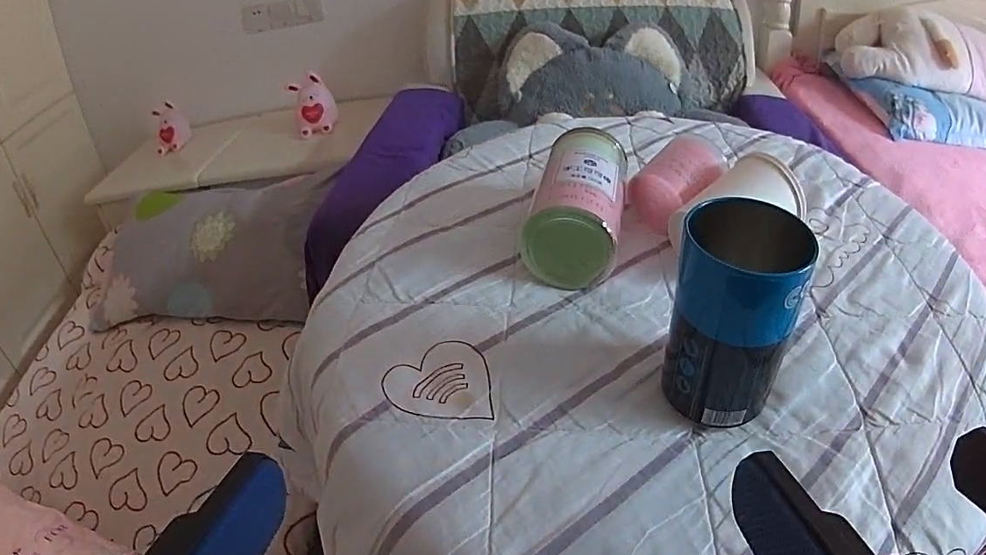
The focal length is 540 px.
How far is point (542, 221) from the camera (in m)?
0.348
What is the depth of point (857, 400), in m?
0.275
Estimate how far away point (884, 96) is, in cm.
92.3
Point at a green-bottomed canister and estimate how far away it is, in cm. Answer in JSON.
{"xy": [574, 206], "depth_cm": 33.8}
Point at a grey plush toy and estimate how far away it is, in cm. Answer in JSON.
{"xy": [587, 79], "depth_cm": 99.9}
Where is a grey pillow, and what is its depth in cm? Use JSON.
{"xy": [202, 259], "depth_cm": 102.0}
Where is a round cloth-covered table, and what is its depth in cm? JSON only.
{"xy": [517, 513], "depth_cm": 24.9}
